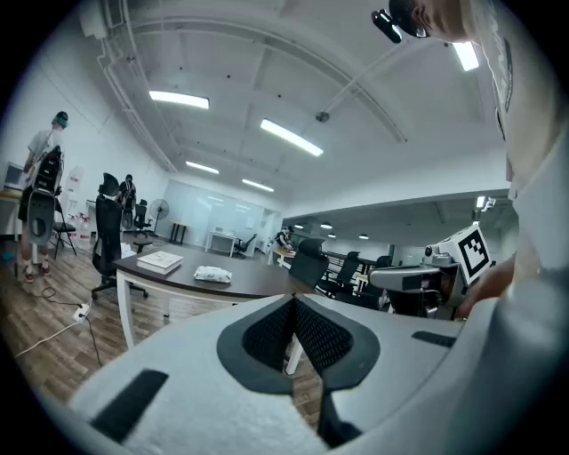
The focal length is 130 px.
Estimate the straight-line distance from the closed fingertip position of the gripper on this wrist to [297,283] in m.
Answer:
0.994

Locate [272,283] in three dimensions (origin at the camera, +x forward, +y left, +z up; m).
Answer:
(0.887, 0.112, -0.383)

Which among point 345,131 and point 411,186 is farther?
point 345,131

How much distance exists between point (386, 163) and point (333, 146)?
1.393m

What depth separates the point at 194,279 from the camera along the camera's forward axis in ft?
1.872

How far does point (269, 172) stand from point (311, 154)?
6.758ft

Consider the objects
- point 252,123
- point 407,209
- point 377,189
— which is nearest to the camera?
point 377,189

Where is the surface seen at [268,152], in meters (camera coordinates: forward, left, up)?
(4.021, 0.645, 2.470)

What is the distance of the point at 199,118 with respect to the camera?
2683 mm

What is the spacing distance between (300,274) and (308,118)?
305.6 cm

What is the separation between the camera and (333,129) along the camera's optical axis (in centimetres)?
250.0

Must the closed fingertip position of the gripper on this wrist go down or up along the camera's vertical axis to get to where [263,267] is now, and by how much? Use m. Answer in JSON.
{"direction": "down", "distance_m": 0.335}

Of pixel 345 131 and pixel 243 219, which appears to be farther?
pixel 243 219

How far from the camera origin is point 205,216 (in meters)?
4.962

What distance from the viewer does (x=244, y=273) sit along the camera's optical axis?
0.931m

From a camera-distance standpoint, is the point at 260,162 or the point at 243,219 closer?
the point at 260,162

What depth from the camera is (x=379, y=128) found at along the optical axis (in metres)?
2.002

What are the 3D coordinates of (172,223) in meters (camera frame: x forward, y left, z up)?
(4.328, 4.603, 0.176)

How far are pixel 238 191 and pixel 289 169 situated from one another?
2.427m

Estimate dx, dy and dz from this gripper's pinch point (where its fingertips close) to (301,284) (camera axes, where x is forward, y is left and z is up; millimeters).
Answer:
(903, -96, -398)

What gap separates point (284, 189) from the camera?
6366 millimetres

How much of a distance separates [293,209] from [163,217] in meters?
5.317

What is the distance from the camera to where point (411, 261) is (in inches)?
183.60

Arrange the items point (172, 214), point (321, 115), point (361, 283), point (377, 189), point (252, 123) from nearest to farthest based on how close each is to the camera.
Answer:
point (321, 115), point (361, 283), point (377, 189), point (252, 123), point (172, 214)

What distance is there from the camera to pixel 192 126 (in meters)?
2.998

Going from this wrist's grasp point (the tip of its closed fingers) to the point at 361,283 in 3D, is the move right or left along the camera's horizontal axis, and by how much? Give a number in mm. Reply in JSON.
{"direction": "right", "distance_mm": 1200}

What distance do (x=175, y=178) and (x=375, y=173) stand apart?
691.9 centimetres
